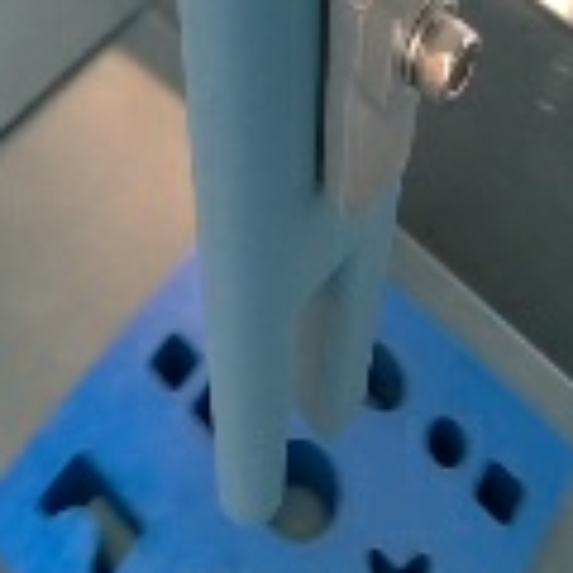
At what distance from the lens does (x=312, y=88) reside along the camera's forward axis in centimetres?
12.7

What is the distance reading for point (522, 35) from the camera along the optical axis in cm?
42.1

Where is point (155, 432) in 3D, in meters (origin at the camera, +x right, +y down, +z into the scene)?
(-0.071, 0.058, 0.401)

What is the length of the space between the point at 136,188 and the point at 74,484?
0.596ft

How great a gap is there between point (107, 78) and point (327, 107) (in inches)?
18.65

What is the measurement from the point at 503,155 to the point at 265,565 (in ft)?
0.76

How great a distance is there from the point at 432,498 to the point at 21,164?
338 millimetres

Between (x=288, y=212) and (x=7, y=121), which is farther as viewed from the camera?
(x=7, y=121)

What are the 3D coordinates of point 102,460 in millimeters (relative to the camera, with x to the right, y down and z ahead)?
(-97, 69, 393)

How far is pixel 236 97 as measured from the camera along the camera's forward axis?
12.2cm

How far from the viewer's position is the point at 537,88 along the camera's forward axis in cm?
42.5

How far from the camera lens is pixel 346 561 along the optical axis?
0.38 m

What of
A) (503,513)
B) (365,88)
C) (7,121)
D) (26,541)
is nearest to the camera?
(365,88)

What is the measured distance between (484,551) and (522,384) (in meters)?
0.12

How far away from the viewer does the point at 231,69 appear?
11.8 centimetres

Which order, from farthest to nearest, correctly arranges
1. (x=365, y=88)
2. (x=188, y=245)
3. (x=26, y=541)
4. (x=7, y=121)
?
(x=7, y=121), (x=188, y=245), (x=26, y=541), (x=365, y=88)

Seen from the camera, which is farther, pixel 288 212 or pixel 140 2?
pixel 140 2

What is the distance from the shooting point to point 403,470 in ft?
1.30

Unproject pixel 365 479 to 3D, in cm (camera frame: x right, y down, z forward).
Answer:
(4.1, 7.6, 39.5)

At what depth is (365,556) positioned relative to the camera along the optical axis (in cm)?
37.8

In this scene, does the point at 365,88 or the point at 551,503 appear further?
the point at 551,503

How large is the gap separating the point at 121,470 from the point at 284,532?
3.89 inches

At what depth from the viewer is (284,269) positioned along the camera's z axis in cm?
15.2
